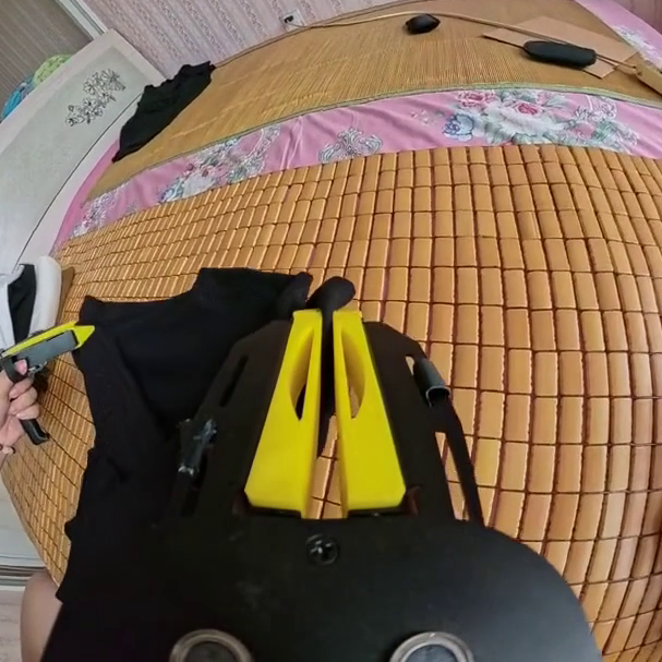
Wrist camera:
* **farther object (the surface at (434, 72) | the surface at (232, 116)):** The surface at (232, 116)
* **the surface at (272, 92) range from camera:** 0.614 m
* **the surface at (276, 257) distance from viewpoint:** 0.374 m
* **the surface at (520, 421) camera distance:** 0.217 m
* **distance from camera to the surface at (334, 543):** 0.048 m
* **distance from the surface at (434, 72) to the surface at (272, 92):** 0.408 m
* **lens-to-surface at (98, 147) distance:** 0.955 m
